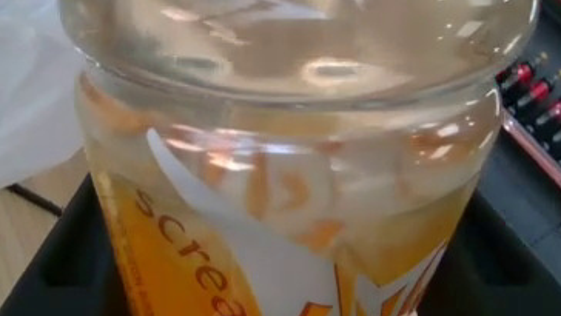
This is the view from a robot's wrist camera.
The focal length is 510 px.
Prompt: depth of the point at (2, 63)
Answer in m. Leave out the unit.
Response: 0.131

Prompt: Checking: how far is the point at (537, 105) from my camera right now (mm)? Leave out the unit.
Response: 1670

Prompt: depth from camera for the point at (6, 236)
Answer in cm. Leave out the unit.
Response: 24.9

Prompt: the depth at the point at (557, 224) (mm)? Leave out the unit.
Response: 1828

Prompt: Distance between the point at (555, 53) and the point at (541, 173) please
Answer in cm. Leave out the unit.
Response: 38.6

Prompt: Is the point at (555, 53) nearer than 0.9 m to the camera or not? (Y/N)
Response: N

